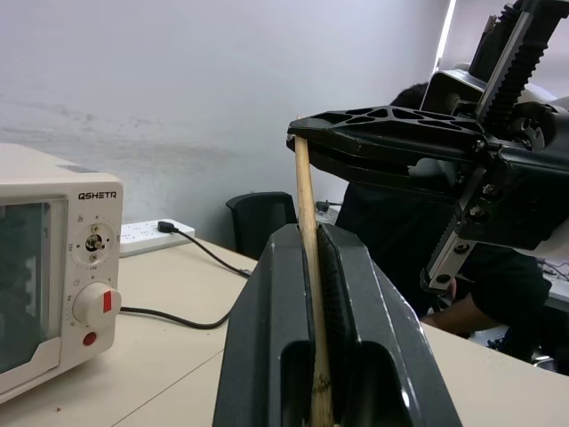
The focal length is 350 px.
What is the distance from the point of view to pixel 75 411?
11.52 inches

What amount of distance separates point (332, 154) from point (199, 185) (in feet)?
2.49

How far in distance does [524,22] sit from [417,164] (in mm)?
64

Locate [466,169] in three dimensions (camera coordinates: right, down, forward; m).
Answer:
(0.071, -0.018, 0.134)

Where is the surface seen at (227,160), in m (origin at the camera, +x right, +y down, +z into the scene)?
(-0.141, -0.141, 0.896)

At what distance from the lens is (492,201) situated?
0.13m

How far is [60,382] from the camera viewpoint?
31.6 centimetres

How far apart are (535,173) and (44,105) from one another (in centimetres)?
66.3

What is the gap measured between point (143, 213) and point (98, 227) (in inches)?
19.61

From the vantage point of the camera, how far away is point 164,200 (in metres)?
0.79

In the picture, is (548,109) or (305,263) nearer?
(305,263)

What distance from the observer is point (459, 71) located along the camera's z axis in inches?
6.84

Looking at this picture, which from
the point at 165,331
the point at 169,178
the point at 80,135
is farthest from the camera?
the point at 169,178

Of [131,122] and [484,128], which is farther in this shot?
[131,122]

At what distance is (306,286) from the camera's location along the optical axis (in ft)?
0.22

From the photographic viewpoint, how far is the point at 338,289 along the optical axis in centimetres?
6.8

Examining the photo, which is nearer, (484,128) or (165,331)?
(484,128)

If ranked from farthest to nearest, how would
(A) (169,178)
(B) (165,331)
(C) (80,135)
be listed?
(A) (169,178) → (C) (80,135) → (B) (165,331)

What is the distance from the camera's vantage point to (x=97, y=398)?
0.31m

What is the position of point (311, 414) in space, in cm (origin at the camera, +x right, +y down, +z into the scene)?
(0.5, 3.8, 6.6)

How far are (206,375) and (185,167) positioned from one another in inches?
21.75

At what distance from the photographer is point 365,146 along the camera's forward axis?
12.3 centimetres

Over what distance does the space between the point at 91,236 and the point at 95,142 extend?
0.44m
